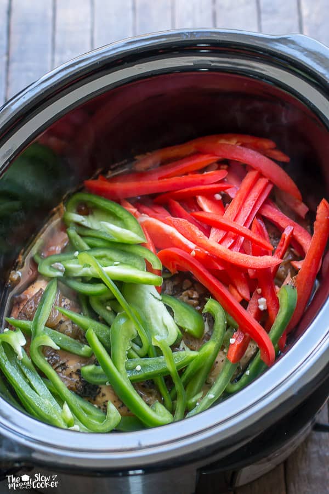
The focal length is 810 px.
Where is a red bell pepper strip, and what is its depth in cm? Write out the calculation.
Pixel: (193, 148)
Edge pixels: (135, 163), (272, 140)
Span in pixels = sqrt((272 - 135)^2 + (163 - 140)^2) = 139 px
True span: about 9.8 cm
Distance = focal length * true span / span in pixels = 810 * 9.8 / 139 = 57.1 cm
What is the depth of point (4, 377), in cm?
49.2
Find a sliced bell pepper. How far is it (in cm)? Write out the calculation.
Pixel: (150, 185)
Edge pixels: (89, 190), (221, 177)
Span in pixels = sqrt((221 - 89)^2 + (190 - 177)^2) = 133 px
True span: about 9.1 cm
Distance = focal length * true span / span in pixels = 810 * 9.1 / 133 = 55.4 cm
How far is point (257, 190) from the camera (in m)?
0.535
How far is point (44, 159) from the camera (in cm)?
53.5
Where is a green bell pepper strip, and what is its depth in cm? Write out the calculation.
Pixel: (58, 381)
Edge pixels: (34, 318), (100, 431)
Span in pixels = sqrt((100 - 34)^2 + (431 - 318)^2) = 131 px
True span: about 7.7 cm
Distance = focal length * true span / span in pixels = 810 * 7.7 / 131 = 47.6 cm
